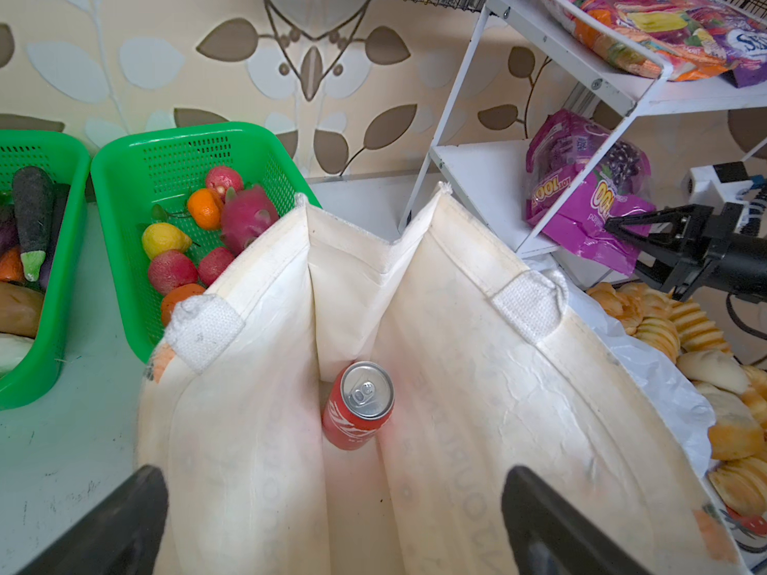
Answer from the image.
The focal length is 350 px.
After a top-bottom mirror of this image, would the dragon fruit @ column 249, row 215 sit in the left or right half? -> left
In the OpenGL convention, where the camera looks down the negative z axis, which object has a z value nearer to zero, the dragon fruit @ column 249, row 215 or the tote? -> the tote
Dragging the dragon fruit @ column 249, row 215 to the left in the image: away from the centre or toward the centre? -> away from the centre
